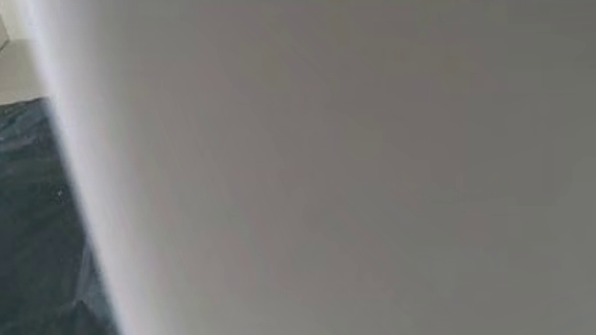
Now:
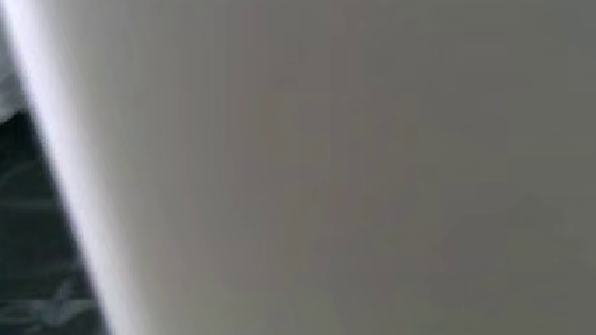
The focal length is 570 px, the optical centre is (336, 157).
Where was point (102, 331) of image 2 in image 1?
on the gripper
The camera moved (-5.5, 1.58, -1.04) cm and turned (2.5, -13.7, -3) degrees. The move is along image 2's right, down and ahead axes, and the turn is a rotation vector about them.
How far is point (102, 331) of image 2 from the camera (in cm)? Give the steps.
Match in image 1: it moves with the camera, so can't triangulate
Depth by eye ≈ 6.4 cm
